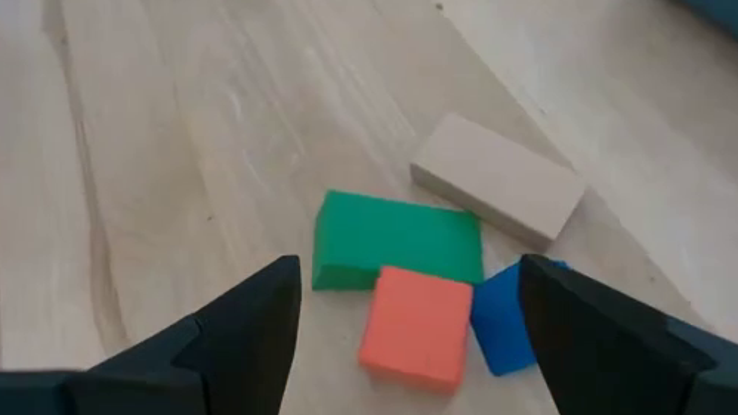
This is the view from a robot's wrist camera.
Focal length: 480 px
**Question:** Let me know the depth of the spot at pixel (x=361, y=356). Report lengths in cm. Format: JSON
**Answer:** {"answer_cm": 14.3}

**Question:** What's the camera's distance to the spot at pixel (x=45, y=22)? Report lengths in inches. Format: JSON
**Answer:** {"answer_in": 10.8}

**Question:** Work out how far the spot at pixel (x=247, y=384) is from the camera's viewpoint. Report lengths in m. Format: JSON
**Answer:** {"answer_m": 0.072}

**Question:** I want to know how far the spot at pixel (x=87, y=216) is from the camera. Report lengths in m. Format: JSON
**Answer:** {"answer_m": 0.209}

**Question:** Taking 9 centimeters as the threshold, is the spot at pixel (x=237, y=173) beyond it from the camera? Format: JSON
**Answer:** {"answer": true}

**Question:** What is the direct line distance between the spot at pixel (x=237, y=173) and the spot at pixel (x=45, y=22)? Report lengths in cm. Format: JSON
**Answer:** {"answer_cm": 17.6}

